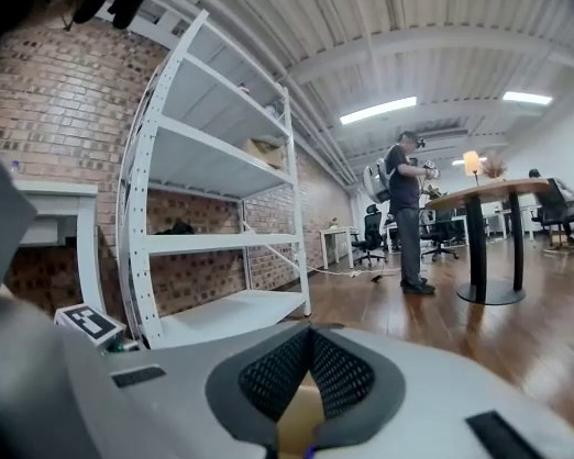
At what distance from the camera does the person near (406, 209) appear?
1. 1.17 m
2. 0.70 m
1
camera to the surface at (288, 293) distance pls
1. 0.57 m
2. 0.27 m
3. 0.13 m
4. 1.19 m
4
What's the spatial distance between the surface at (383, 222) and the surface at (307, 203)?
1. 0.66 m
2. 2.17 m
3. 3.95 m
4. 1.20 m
2
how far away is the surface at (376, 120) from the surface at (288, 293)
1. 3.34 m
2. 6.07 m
1
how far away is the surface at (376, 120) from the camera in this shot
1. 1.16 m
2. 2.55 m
2
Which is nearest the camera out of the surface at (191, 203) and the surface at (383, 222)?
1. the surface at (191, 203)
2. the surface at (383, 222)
1
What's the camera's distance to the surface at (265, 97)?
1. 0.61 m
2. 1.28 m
2
